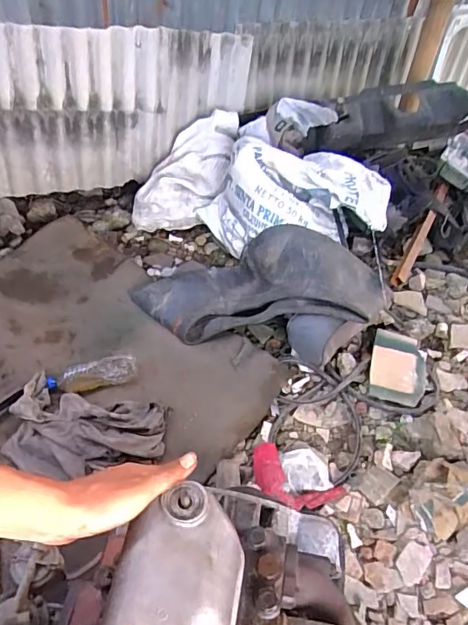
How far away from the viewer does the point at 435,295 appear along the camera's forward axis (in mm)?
1618

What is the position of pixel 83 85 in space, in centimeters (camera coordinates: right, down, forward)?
(-45.2, -68.0, 152.8)

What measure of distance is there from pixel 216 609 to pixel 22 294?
49.92 inches

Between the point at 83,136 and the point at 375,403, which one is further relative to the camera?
the point at 83,136

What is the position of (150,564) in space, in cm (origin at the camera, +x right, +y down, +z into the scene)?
(-6.9, 20.6, 39.4)

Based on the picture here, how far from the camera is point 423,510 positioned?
1109mm

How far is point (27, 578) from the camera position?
22.62 inches

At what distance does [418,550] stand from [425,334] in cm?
64.3

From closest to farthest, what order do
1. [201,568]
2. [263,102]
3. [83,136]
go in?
[201,568], [83,136], [263,102]

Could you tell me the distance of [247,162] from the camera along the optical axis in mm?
1478

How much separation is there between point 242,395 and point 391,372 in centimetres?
43.4

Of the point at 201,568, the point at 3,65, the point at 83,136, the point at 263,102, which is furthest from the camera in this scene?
the point at 263,102

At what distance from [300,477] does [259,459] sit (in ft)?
0.36

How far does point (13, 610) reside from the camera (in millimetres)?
547

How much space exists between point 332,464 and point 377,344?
40.3 centimetres

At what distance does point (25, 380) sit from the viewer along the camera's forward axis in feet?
4.12

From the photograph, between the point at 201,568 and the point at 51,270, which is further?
the point at 51,270

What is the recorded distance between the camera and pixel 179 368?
4.274ft

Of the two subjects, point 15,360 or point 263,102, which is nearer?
point 15,360

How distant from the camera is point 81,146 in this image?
1676 millimetres

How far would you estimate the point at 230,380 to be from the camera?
4.283 feet

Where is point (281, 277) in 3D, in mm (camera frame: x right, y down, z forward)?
(137, -101, 1441)

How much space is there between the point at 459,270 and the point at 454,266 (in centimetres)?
2.5
